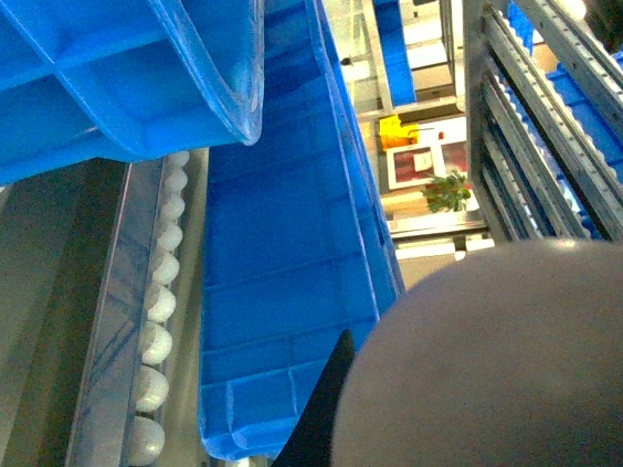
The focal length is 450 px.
### Does the gap between the lens and the surface at (240,403) exceed 80cm? Answer yes or no.
no

### Does the surface at (232,368) or the surface at (294,150) sit farther from the camera? Answer in a sentence.
It would be the surface at (294,150).

### Depth estimate for the surface at (319,98), please. Tell me briefly.
Looks like 49.7cm.

